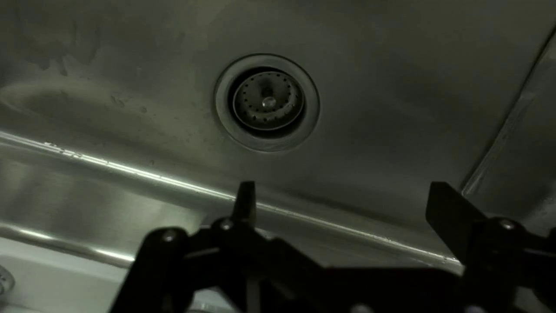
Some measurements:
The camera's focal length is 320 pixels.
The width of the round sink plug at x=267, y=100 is 3.1 inches.
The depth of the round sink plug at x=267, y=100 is 14.1 inches.
